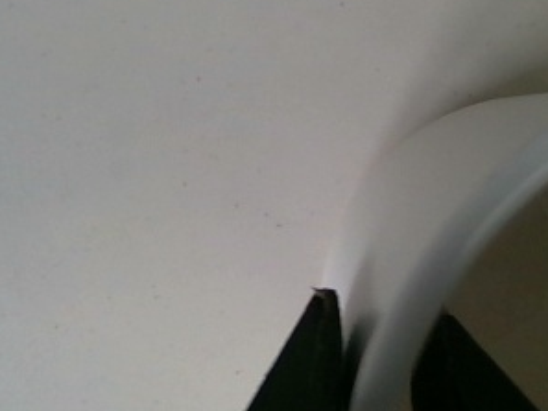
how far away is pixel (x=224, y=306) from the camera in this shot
Approx. 161 millimeters.
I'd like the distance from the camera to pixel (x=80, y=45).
Approx. 157 millimeters.
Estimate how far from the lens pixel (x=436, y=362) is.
Approx. 84 millimeters.
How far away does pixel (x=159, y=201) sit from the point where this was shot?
Approx. 159 millimeters.
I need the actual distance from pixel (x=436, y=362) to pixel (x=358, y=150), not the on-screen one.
Approx. 79 millimeters.
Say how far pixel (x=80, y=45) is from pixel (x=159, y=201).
Approx. 37 millimeters.
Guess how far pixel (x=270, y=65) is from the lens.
Approx. 156 millimeters.
